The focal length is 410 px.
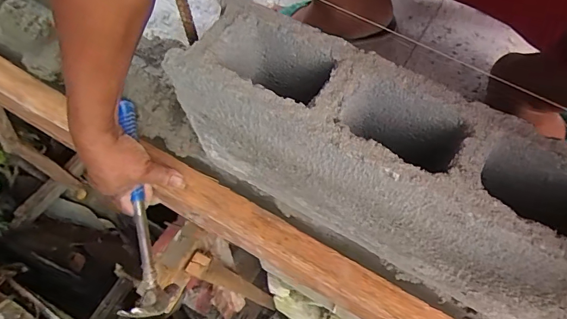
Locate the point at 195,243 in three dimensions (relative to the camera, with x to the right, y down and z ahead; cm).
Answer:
(-18.9, 18.3, 93.2)

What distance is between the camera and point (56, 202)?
2389 millimetres

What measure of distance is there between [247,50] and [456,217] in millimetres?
236

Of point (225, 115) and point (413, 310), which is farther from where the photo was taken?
point (413, 310)

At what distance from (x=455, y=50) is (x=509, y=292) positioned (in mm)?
421

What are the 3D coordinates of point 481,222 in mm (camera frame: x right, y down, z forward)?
(133, 42, 263)

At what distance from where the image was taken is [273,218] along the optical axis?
0.524 metres

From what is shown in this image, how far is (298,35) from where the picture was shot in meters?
0.337

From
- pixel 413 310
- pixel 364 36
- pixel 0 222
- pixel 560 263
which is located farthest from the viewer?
pixel 0 222

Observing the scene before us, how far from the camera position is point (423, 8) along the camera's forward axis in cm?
67.1

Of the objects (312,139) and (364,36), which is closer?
(312,139)

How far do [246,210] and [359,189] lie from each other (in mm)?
231

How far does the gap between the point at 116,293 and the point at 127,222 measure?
36.4 centimetres

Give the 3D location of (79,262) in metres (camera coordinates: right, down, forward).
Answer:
(-1.113, 0.563, 2.438)

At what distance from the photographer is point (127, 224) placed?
206.3cm

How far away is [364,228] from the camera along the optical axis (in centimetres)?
40.2

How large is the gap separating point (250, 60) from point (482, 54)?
1.384 feet

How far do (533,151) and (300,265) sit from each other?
0.954 feet

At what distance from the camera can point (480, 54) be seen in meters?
0.620

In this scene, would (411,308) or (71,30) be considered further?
(411,308)

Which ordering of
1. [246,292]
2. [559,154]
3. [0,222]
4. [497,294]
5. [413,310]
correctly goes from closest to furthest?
[559,154], [497,294], [413,310], [246,292], [0,222]

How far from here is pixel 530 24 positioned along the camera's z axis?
32.5 cm

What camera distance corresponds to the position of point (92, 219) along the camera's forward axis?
245.1 cm
